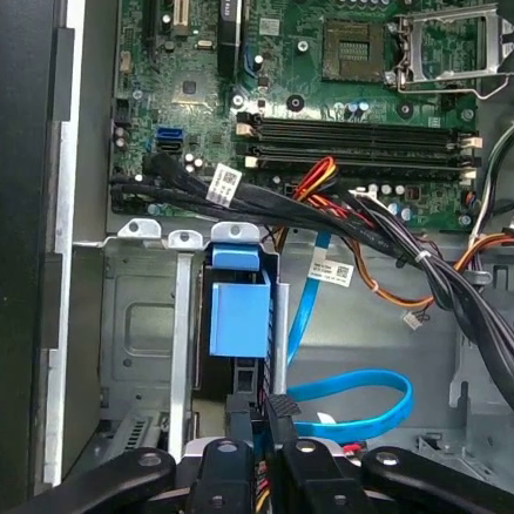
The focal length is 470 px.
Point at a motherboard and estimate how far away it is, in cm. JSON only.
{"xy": [258, 59], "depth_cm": 30.1}
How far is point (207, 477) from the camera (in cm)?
9.9
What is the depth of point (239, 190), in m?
0.235
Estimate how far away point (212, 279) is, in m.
0.170
